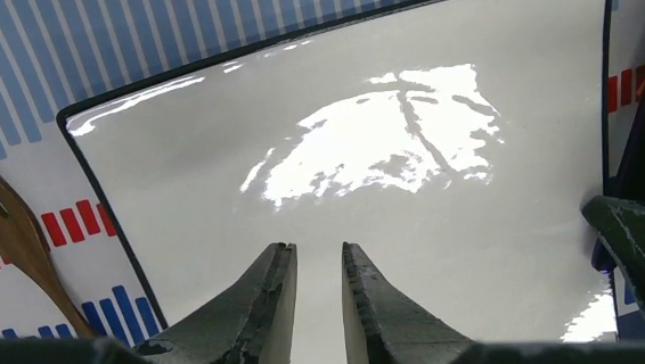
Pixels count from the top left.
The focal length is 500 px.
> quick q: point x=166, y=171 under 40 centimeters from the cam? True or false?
true
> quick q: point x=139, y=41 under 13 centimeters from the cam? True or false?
false
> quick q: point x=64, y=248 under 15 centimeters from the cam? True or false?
false
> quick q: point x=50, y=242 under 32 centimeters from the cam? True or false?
true
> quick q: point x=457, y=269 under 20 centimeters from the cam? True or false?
false
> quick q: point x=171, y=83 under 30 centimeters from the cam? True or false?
true
